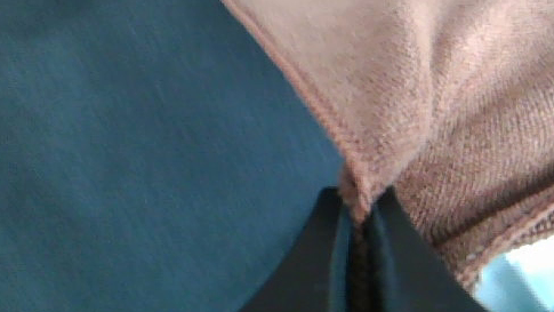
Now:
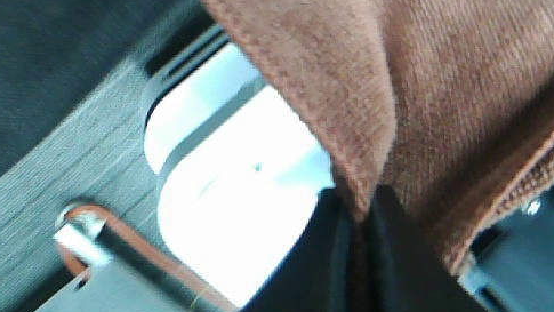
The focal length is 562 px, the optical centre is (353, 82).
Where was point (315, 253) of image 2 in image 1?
on the gripper
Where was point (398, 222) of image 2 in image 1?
on the gripper
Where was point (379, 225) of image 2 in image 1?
on the gripper
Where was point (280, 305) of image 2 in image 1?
on the gripper
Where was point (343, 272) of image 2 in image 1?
on the gripper
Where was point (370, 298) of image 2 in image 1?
on the gripper
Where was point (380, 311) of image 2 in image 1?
on the gripper
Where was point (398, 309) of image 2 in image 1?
on the gripper
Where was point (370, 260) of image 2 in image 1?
on the gripper
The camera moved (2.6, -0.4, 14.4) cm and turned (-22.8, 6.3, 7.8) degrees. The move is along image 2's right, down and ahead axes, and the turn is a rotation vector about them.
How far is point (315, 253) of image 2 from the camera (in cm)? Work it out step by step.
Match in image 1: it moves with the camera, so can't triangulate
Depth by eye ≈ 8.9 cm
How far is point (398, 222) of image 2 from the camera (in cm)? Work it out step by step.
Match in image 1: it moves with the camera, so can't triangulate
Depth by eye ≈ 10.0 cm
